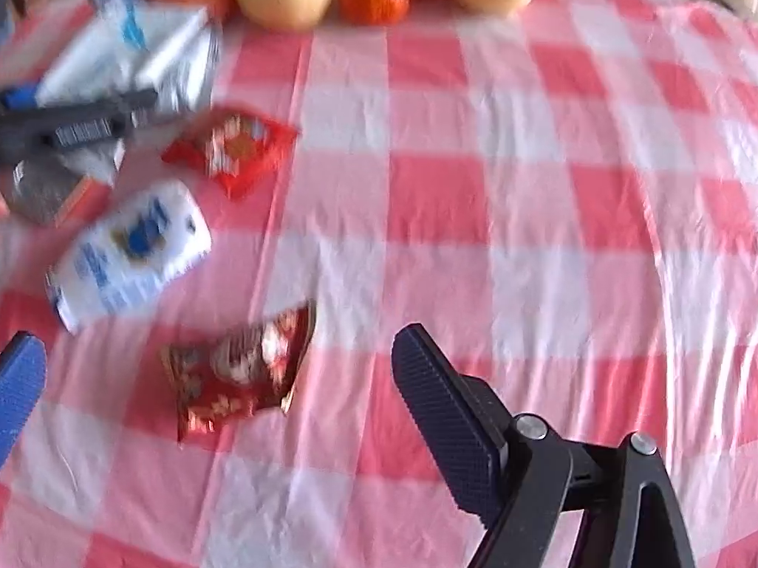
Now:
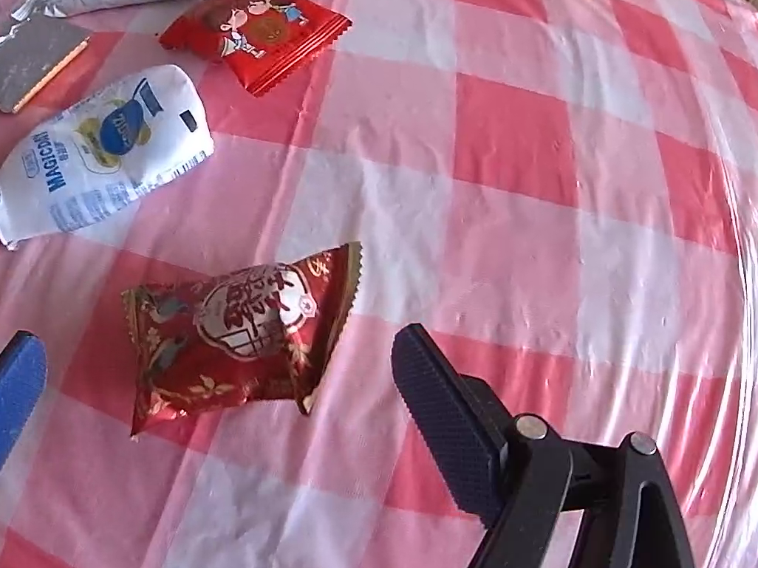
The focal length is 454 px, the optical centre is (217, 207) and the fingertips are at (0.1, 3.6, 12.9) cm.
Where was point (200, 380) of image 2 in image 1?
[219, 403]
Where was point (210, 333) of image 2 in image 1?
[221, 371]
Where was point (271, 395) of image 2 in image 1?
[264, 407]
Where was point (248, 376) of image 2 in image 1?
[250, 397]
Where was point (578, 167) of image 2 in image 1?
[490, 212]
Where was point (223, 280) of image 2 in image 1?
[228, 334]
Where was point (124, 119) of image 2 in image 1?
[145, 230]
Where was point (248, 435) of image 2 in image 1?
[256, 437]
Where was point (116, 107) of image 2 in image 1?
[138, 222]
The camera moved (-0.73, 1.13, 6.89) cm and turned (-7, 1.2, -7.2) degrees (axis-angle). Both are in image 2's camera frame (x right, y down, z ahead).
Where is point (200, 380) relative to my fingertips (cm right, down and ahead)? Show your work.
Match in image 1: (219, 403)
Lens distortion: too large to triangulate
Depth by eye ≈ 11.4 cm
Right of the camera ≈ -0.4 cm
Down from the camera ≈ 4.6 cm
From the fingertips = (right, down, depth) − fingertips = (-0.4, 4.6, 11.4) − (0.1, 3.6, 12.9) = (-0.5, 1.0, -1.5) cm
Between the fingers? yes
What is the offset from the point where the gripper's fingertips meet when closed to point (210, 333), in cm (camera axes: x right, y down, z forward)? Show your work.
Match in image 1: (221, 371)
Lens distortion: too large to triangulate
Depth by eye ≈ 11.5 cm
Right of the camera = (x − centre x) × depth / focal length = (210 − 217) × 11.5 / 454 = -0.2 cm
Down from the camera = (y − centre y) × depth / focal length = (333 − 207) × 11.5 / 454 = 3.2 cm
From the fingertips = (right, down, depth) − fingertips = (-0.2, 3.2, 11.5) − (0.1, 3.6, 12.9) = (-0.3, -0.4, -1.4) cm
Between the fingers? yes
